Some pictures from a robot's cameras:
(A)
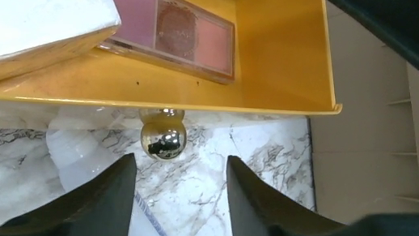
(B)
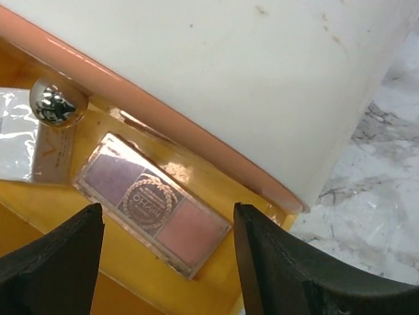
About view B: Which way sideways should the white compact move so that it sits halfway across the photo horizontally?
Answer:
right
